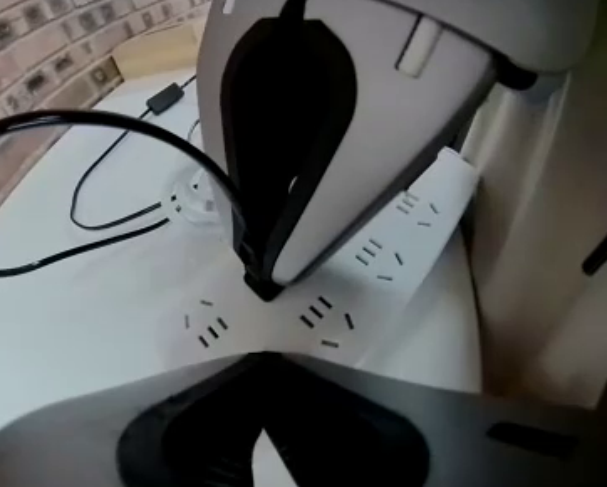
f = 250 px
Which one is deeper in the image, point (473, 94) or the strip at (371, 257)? the strip at (371, 257)
